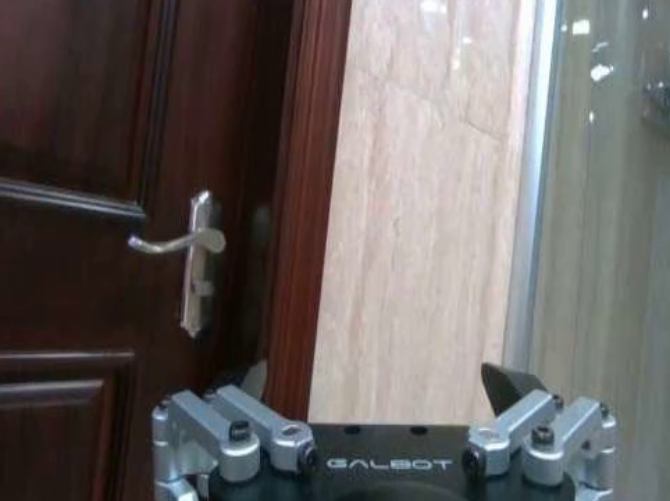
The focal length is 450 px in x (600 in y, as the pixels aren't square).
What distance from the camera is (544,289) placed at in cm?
91.0

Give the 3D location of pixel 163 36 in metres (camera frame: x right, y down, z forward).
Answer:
(-0.220, -0.207, 0.577)

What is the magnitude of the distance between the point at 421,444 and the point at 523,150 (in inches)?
35.32

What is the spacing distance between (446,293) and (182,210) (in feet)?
1.497

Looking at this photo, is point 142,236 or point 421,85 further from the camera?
point 421,85

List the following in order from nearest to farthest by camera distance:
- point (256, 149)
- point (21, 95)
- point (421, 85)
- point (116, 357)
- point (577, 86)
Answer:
point (21, 95), point (116, 357), point (256, 149), point (421, 85), point (577, 86)

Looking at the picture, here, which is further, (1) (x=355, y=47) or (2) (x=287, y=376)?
(1) (x=355, y=47)

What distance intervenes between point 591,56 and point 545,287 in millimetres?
367

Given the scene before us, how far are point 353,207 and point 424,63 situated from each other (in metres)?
0.233

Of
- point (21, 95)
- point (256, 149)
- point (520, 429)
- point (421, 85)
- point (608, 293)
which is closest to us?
point (520, 429)

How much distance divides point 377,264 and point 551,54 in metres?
0.557

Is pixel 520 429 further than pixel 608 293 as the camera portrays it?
No

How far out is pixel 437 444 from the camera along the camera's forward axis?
0.136 metres

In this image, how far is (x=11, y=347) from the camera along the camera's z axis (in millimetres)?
513

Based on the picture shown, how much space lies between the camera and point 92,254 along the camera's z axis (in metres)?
0.552

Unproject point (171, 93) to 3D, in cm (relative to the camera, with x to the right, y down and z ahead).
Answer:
(-21.2, -15.4, 58.9)

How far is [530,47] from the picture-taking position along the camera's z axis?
0.925 meters

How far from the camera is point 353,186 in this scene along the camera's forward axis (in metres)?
0.658

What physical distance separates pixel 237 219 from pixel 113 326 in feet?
0.608

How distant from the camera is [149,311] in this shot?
1.954 feet

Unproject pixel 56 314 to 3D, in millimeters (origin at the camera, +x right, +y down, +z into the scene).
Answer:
(-322, 55, 535)

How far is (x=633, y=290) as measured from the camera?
2.582 ft

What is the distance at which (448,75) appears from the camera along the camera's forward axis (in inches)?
30.24
